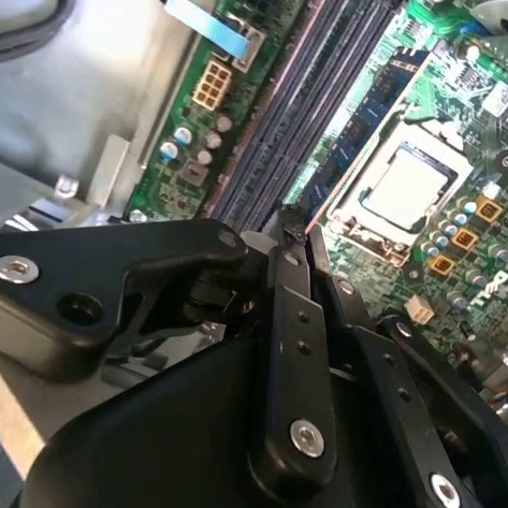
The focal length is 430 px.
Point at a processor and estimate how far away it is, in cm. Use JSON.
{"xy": [404, 185], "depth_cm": 21.2}
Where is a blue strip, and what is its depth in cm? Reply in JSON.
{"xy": [381, 106], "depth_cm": 14.2}
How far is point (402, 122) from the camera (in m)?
0.198
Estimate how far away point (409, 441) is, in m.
0.071
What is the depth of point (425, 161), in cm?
20.7
